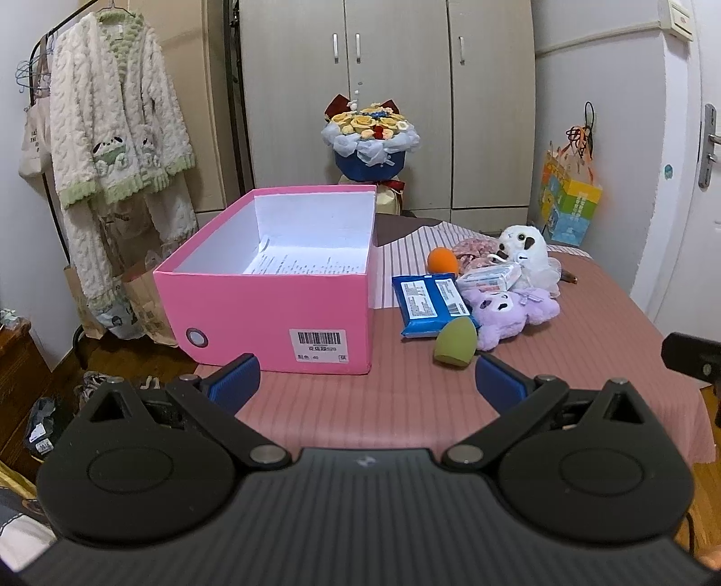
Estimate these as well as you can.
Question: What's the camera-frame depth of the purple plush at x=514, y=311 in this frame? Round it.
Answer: Approximately 33cm

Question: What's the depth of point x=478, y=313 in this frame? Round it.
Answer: Approximately 35cm

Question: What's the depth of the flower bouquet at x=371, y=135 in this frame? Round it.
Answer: Approximately 81cm

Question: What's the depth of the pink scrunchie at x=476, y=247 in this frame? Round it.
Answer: Approximately 47cm

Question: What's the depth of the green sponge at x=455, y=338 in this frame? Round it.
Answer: Approximately 30cm

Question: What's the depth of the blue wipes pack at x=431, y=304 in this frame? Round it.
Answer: Approximately 37cm

